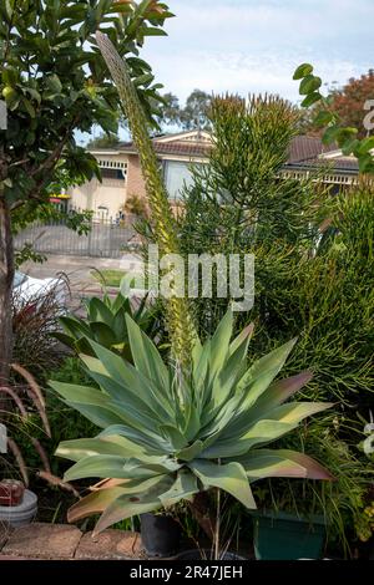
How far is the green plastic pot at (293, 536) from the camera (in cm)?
357.8
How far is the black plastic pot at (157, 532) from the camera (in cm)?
358.0
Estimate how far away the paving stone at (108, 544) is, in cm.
366.8
